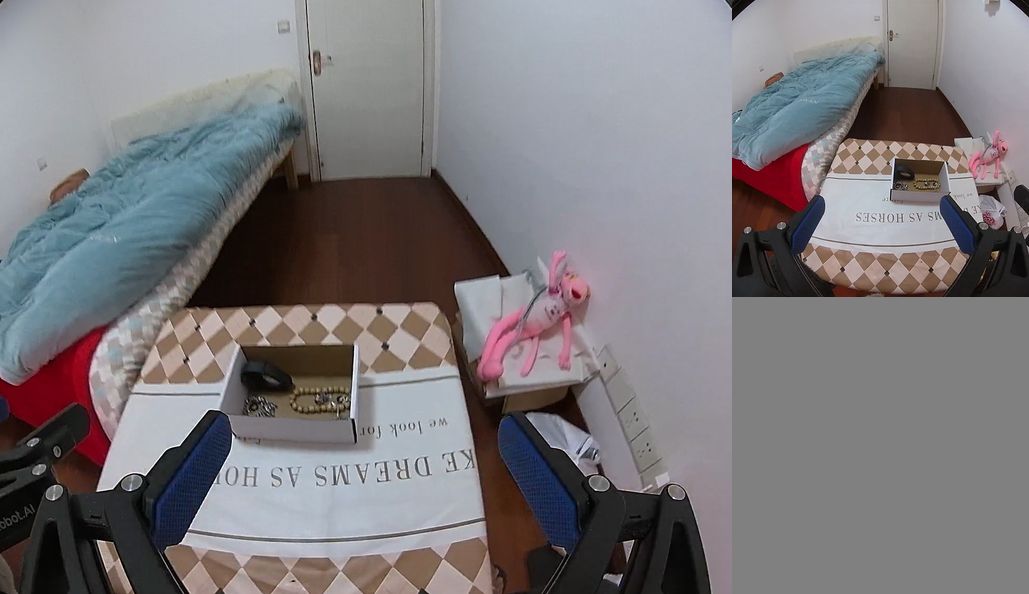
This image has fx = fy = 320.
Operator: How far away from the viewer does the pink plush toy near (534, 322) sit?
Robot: 83.5 cm
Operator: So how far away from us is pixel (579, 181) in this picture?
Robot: 73.5 cm
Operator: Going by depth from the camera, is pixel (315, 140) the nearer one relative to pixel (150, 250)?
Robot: No
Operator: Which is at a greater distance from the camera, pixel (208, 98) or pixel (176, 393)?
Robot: Pixel (208, 98)
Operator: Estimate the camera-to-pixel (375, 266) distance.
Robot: 148.6 cm
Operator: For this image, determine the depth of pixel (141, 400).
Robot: 44.4 cm
